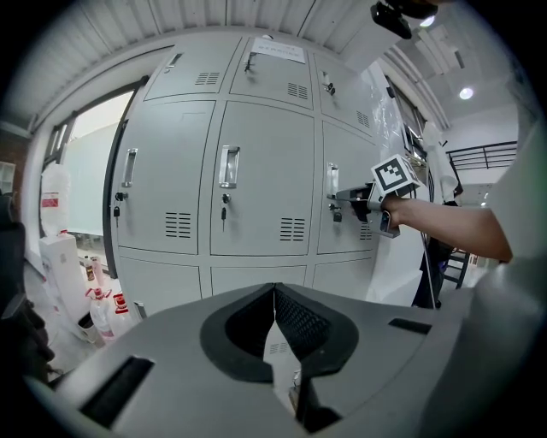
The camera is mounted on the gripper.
Q: How far into the scene is the spot at (266, 267), counting from the camera?
A) 20.5 centimetres B) 12.8 centimetres C) 32.8 centimetres
A: C) 32.8 centimetres
Q: Quick one: depth of the spot at (207, 293)?
A) 29.6 centimetres B) 20.4 centimetres
A: A) 29.6 centimetres
Q: Which of the spot at (326, 194) and the spot at (341, 300) is at the front, depth-wise?
A) the spot at (326, 194) B) the spot at (341, 300)
A: B) the spot at (341, 300)
Q: How much farther away does the spot at (326, 275) sit than the spot at (284, 124)?
A) 3.1 centimetres B) 6.2 centimetres C) 1.6 centimetres
A: B) 6.2 centimetres
